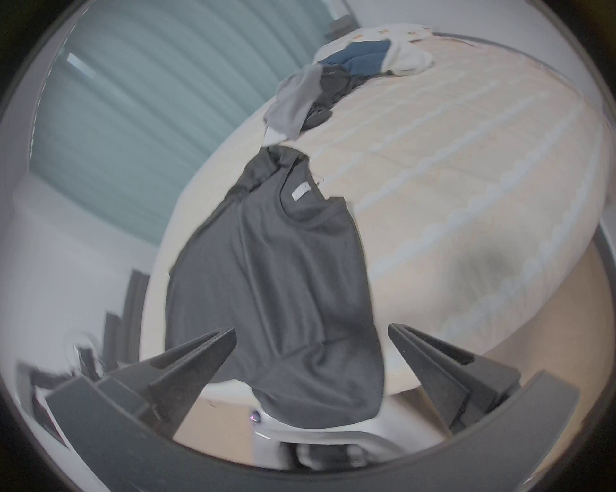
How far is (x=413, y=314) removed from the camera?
117mm

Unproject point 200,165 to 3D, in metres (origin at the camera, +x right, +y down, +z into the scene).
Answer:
(-1.084, -0.815, 1.398)

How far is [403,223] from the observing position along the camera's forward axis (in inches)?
5.86

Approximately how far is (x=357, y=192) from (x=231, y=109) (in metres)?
1.591

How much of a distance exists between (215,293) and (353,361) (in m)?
0.258

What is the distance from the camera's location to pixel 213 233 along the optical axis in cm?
37.3

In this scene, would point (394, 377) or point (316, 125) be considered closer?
point (394, 377)

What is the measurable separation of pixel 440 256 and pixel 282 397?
0.210 m

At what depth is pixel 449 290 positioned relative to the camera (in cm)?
10.6

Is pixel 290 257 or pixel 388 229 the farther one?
pixel 290 257

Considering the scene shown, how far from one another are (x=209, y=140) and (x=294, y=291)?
5.684 ft

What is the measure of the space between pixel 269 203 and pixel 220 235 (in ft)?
0.483

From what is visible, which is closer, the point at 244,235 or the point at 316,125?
the point at 244,235

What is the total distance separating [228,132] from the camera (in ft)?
4.090

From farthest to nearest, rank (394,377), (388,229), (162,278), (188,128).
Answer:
(188,128)
(162,278)
(388,229)
(394,377)

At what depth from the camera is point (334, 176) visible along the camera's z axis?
0.229 m

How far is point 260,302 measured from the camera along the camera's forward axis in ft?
0.643

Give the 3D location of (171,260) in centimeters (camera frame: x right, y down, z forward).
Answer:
(-56.9, 5.9, 57.2)

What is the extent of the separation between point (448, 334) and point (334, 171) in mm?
237

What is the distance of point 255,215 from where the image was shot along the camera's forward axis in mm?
293

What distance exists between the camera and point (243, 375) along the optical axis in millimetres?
175

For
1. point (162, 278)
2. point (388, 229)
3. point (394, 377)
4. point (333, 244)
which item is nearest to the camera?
point (394, 377)

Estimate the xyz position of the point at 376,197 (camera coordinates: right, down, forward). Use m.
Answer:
(0.078, -0.056, 0.177)
